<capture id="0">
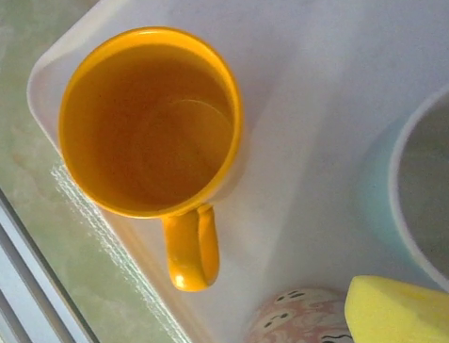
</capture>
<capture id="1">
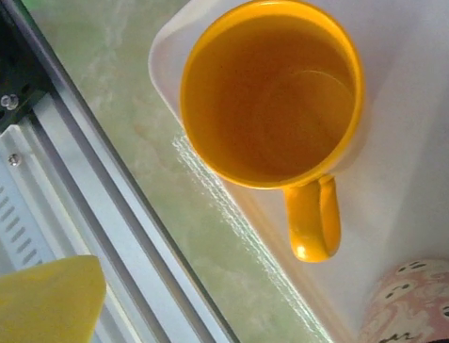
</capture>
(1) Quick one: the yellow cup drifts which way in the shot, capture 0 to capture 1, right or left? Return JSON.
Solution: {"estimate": "right"}
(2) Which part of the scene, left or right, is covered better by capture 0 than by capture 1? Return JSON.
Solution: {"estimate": "right"}
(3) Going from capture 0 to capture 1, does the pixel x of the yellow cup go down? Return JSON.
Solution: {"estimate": "no"}
